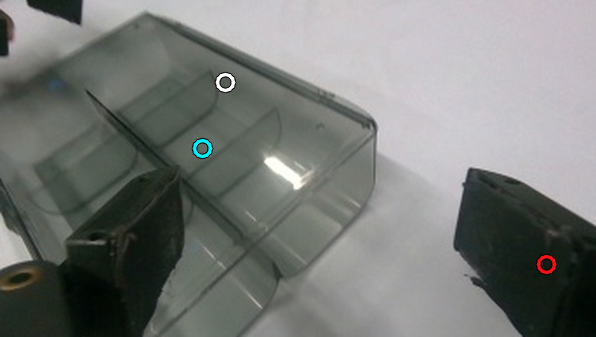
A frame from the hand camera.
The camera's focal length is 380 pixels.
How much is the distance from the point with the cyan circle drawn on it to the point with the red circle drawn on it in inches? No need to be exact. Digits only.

7

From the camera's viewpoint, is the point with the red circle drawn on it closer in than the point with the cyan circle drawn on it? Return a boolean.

True

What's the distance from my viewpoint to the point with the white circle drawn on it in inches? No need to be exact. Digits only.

9

